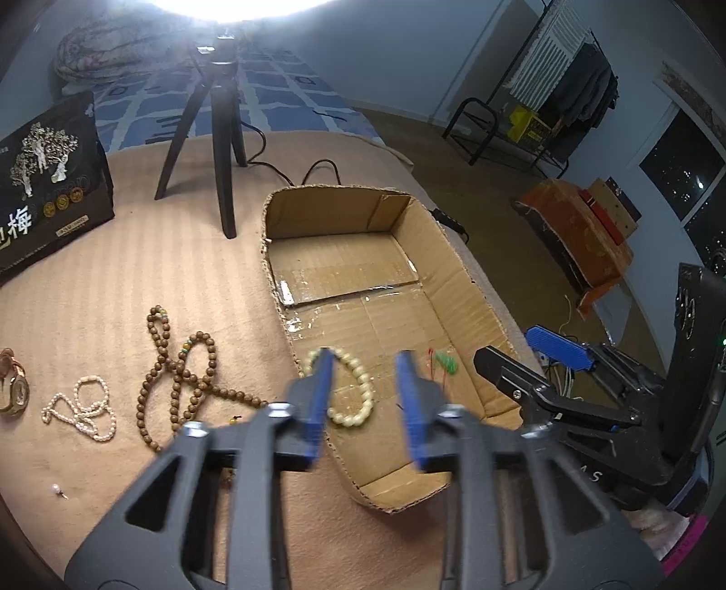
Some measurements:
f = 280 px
the open cardboard box at (458, 268) to the black tripod at (218, 136) straight line (centimetres) ... 26.5
closer: the spot at (386, 83) or the open cardboard box at (458, 268) ... open cardboard box at (458, 268)
point-to-point distance the spot at (386, 83)–the spot at (165, 283) (centimetres) ... 178.9
the spot at (570, 143) or the black tripod at (218, 136) farther away ... spot at (570, 143)
the spot at (149, 155) behind the spot at (287, 407) (depth) (centimetres) ... 20.2
farther object (the spot at (285, 108) | the spot at (580, 297)) ... spot at (580, 297)
the spot at (165, 283) distance from lens (centimetres) ... 20.9
